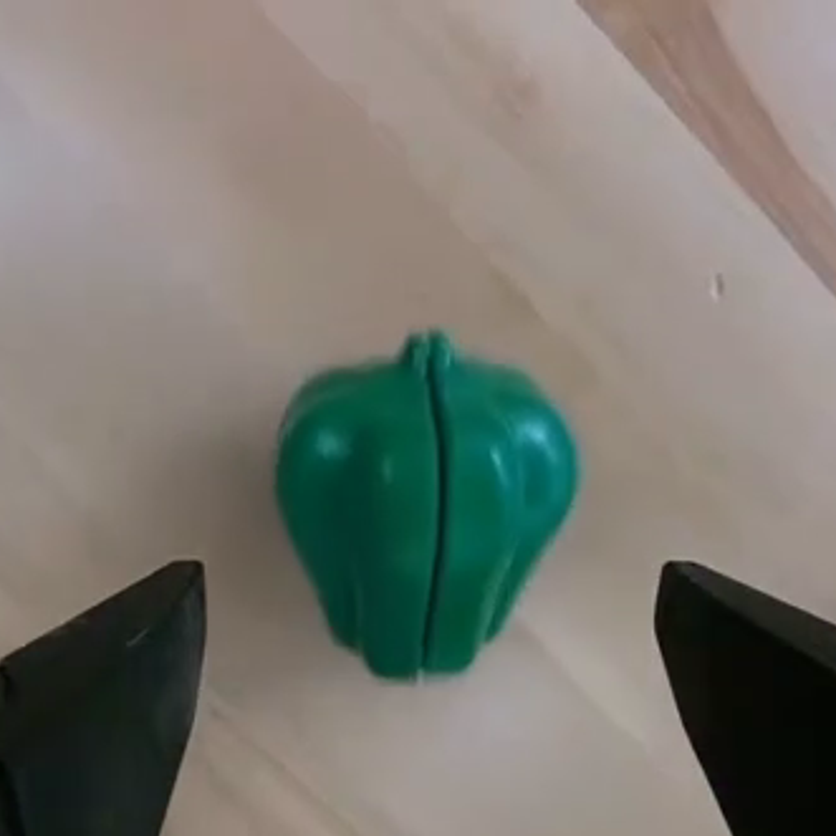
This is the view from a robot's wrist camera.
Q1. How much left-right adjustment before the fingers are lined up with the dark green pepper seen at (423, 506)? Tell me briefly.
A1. 0.3 cm to the left or so.

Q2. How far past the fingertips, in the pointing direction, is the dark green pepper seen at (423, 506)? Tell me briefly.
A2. I'd say 1.5 cm.

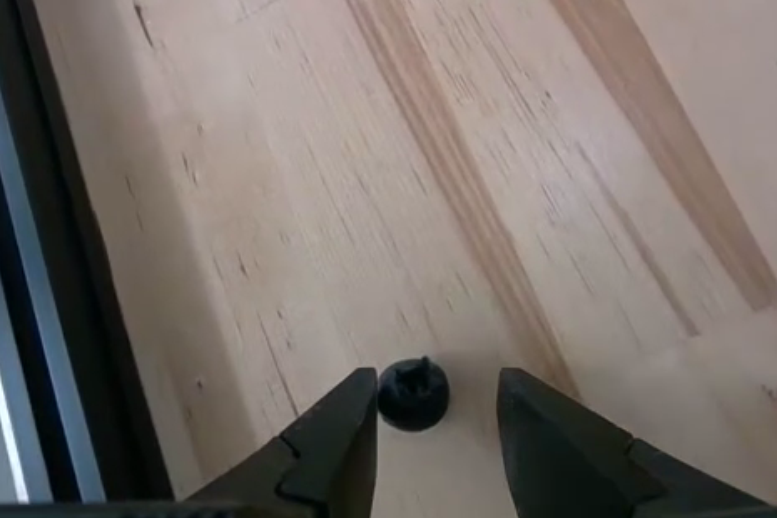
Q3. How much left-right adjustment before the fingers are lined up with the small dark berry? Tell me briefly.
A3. 0.7 cm to the left or so.

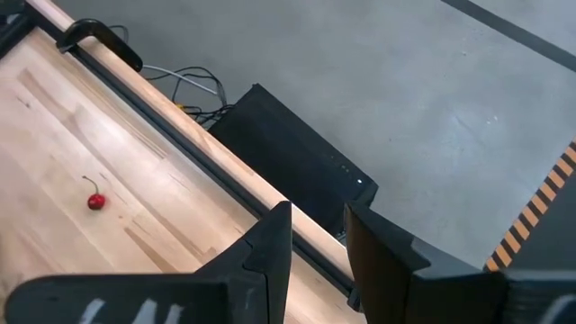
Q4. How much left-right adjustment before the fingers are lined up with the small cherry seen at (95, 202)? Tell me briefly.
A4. 30.1 cm to the left or so.

